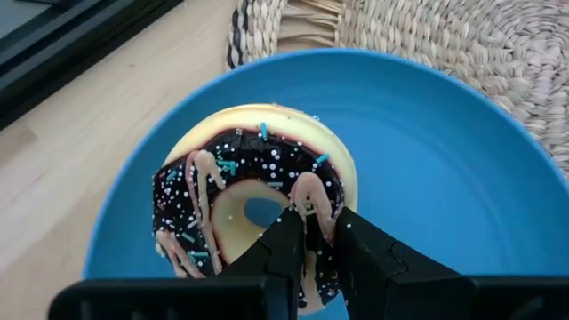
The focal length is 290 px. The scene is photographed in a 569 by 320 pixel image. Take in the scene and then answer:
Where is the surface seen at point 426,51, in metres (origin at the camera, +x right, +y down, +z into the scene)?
(0.086, -0.069, 0.177)

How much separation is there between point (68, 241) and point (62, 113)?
72 mm

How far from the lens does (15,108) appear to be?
15.5 cm

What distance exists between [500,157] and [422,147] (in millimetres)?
32

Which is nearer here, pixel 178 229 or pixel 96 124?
pixel 178 229

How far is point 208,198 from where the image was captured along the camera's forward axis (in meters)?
0.097

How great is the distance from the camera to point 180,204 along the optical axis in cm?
9.8

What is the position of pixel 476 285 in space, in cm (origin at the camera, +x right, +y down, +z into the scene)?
(2.3, 1.5, 3.5)

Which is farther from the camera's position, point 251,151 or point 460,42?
point 460,42

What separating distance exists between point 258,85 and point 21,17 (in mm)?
166

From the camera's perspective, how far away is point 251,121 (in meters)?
0.093

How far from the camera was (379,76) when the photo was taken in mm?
132

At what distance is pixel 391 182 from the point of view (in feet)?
0.449

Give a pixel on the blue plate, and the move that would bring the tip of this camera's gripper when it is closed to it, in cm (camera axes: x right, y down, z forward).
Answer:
(462, 178), offset (7.1, -1.2, 2.3)

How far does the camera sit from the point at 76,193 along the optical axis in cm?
14.7

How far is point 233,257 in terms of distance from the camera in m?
0.107

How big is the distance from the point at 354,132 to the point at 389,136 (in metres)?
0.017

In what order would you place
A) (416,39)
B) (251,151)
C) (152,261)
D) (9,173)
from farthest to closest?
(416,39) → (9,173) → (152,261) → (251,151)
